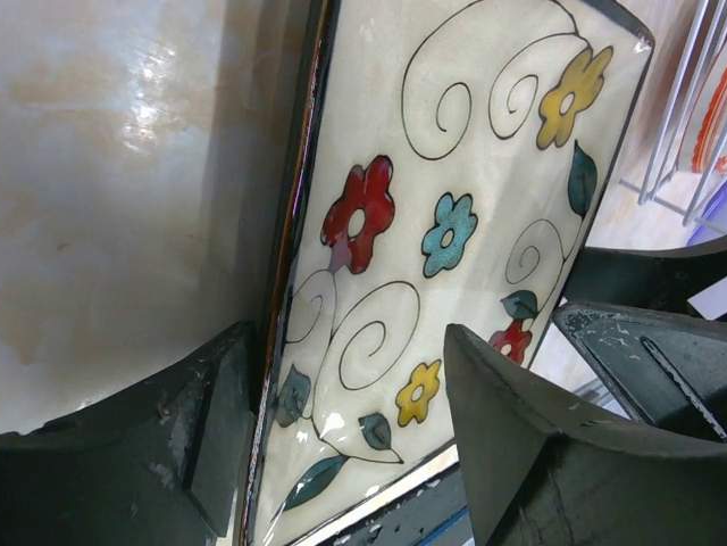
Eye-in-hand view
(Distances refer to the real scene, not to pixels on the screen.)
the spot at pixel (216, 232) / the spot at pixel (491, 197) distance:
4.7 in
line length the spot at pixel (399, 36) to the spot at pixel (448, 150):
1.8 in
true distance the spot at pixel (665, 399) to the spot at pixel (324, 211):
6.8 in
